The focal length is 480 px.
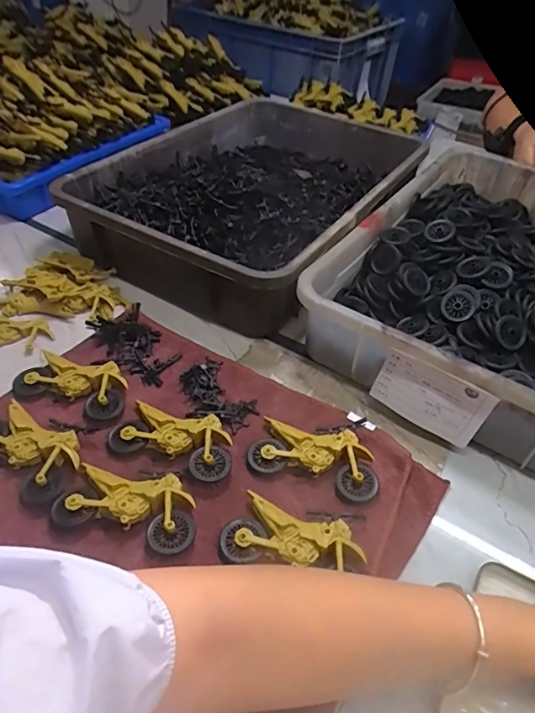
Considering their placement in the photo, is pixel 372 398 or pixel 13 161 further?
pixel 13 161

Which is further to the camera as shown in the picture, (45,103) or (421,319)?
(45,103)

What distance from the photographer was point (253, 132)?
899 millimetres

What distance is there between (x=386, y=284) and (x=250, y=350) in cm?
18.2

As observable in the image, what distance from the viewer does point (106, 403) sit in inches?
18.39

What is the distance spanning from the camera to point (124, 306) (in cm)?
59.1

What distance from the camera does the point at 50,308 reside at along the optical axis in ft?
1.908

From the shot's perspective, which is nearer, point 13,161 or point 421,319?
point 421,319

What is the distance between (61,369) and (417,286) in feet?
1.336

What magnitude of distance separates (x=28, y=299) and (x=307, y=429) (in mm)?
376

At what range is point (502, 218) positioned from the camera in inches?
26.92

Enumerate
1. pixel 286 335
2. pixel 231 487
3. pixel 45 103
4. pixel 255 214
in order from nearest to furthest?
1. pixel 231 487
2. pixel 286 335
3. pixel 255 214
4. pixel 45 103

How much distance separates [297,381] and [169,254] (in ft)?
0.678

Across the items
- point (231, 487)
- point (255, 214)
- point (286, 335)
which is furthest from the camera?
point (255, 214)

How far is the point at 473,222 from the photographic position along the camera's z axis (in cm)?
63.5

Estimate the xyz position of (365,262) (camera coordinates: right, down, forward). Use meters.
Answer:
(0.123, -0.118, 0.603)

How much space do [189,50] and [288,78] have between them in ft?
0.958

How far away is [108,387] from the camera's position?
1.604 feet

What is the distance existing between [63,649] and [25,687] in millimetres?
16

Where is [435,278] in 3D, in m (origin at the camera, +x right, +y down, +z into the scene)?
(0.204, -0.095, 0.584)

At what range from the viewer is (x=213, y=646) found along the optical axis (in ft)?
0.752

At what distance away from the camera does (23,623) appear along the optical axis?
0.174 m

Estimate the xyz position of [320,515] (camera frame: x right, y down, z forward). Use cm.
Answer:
(4.4, 13.2, 39.7)
